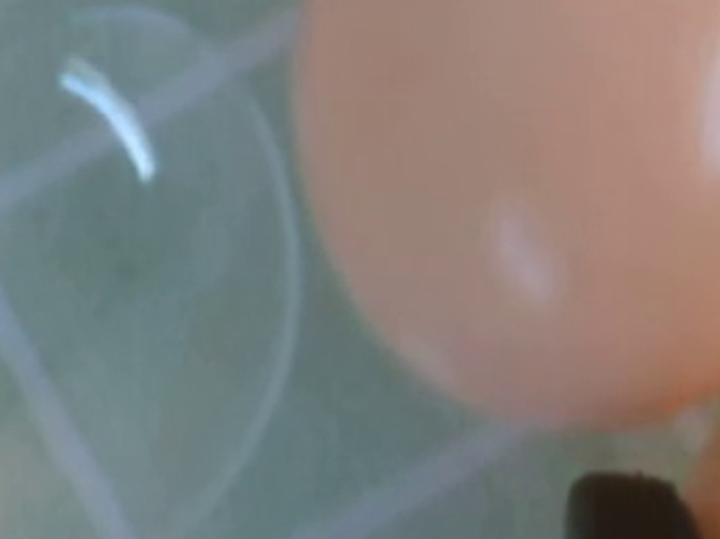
So how far is the point at (398, 412) from the point at (707, 276)?
(A) 4 cm
(B) 7 cm
A
What is the direct line distance between the point at (137, 354) and the point at (715, 79)?
(A) 6 cm
(B) 4 cm
A
Depth estimate for the point at (707, 276), please.
(A) 16 cm
(B) 7 cm
(C) 5 cm
(D) 11 cm
D
Estimate the distance from the camera to the point at (398, 412).
(A) 4 cm
(B) 15 cm
(C) 7 cm
(D) 10 cm
B
